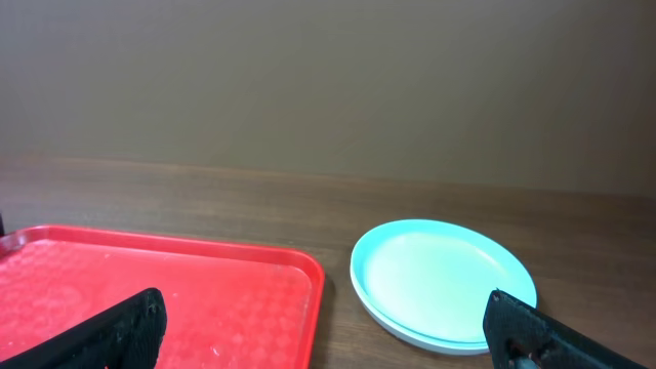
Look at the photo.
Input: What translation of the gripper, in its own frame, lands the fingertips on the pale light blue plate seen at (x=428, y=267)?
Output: 119 millimetres to the right, then 177 millimetres down, then 238 millimetres forward
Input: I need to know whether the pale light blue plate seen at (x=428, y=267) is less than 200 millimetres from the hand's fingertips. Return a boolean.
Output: false
